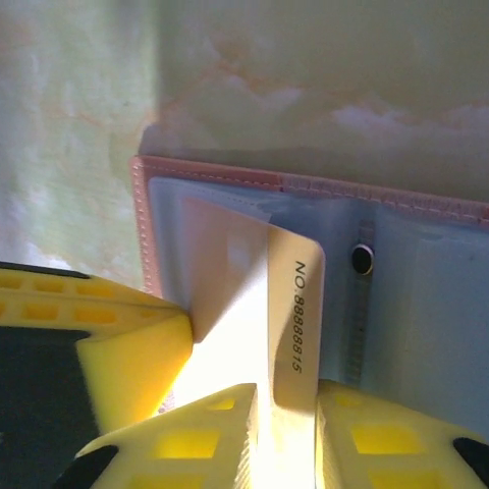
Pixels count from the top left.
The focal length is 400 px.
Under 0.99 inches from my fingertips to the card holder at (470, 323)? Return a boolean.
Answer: False
